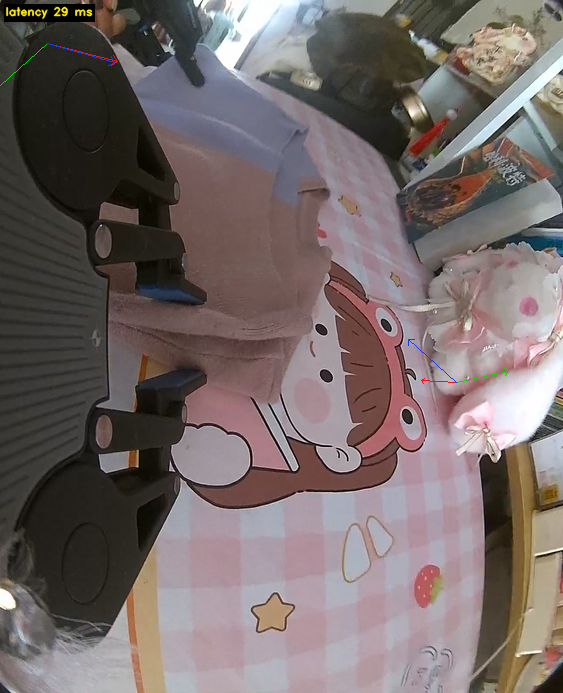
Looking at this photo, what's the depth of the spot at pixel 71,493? roughly 0.044 meters
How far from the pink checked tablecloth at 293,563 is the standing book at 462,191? roughly 0.458 meters
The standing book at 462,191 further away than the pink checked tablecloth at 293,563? yes
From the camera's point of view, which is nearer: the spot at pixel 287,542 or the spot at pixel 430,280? the spot at pixel 287,542
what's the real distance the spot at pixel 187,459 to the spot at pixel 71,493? roughly 0.108 meters
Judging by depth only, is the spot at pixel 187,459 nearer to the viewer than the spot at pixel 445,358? yes
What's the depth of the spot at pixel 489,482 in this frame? roughly 0.269 meters
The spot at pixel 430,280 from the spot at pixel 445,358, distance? roughly 0.156 meters
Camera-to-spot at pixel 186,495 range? roughly 0.137 meters
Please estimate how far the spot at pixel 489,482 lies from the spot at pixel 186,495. roughly 0.319 meters
